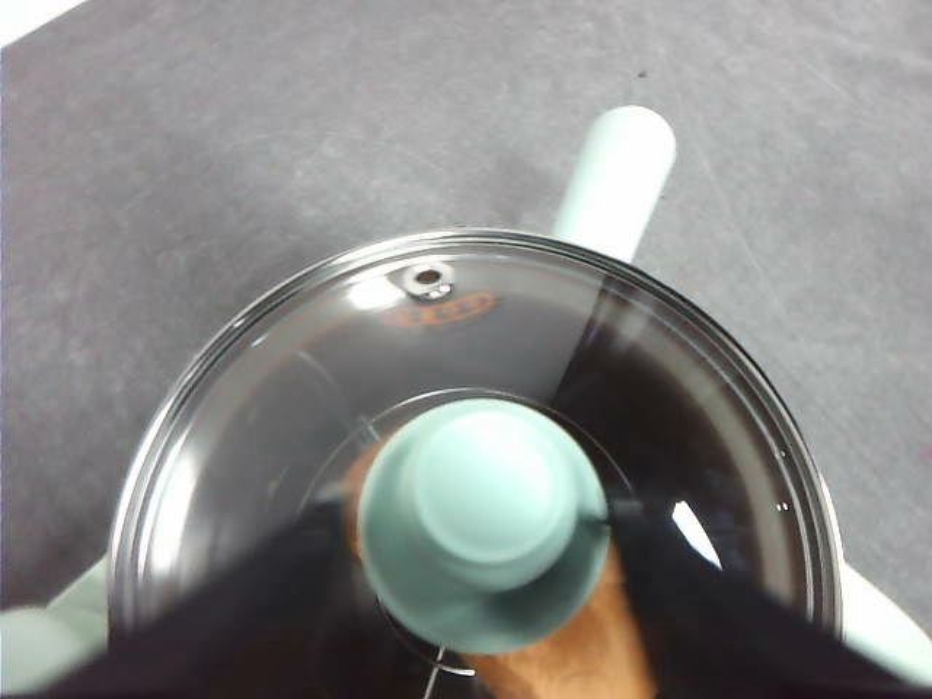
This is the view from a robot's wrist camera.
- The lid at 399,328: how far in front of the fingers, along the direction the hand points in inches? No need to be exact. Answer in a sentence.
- Ignoring sideways offset, the lid at 399,328 is ahead of the fingertips along the gripper's axis by 3 inches.
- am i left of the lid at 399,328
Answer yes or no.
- no
